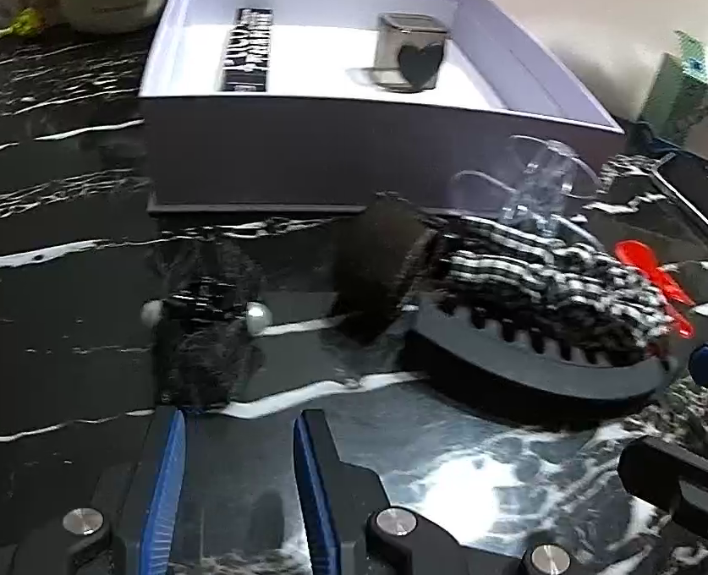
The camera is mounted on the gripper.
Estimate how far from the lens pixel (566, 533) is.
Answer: 0.154 m.
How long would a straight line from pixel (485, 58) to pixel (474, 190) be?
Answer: 0.169 m.
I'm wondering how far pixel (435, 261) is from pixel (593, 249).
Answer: 0.067 m.
